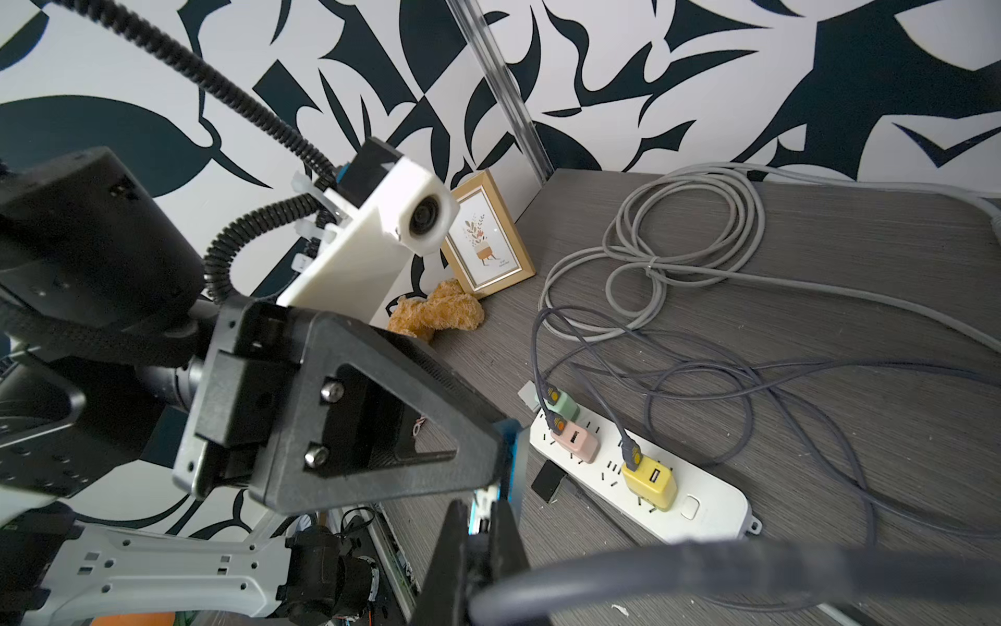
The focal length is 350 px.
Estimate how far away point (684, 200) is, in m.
0.543
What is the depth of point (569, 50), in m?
0.569
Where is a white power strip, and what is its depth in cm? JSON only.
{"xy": [721, 520], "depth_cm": 30.9}
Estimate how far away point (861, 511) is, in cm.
28.9
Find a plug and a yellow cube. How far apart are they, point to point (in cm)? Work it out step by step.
Plug: pixel (575, 437), depth ≈ 38.7 cm
Yellow cube: pixel (651, 481), depth ≈ 31.4 cm
Offset across the image ≈ 5.1 cm
Depth offset = 38.7 − 31.4 = 7.3 cm
Distance = √(offset across the image² + depth offset²) = √(5.1² + 7.3²) = 8.9 cm
